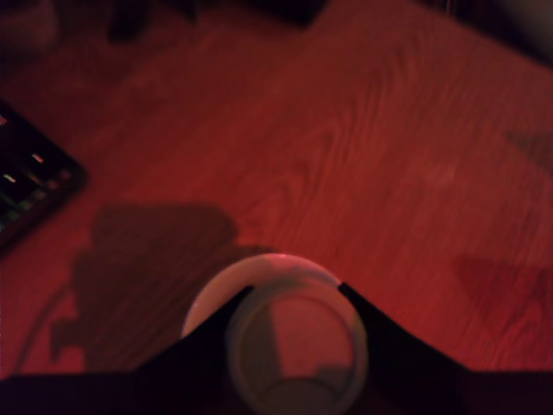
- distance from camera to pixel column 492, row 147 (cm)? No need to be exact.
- 32 cm.
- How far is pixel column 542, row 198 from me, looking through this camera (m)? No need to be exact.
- 0.30 m.
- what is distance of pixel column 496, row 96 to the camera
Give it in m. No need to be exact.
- 0.34 m.
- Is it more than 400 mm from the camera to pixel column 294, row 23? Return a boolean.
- False
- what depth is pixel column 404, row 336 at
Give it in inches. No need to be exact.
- 4 in.
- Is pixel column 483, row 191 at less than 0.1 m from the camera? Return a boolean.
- False
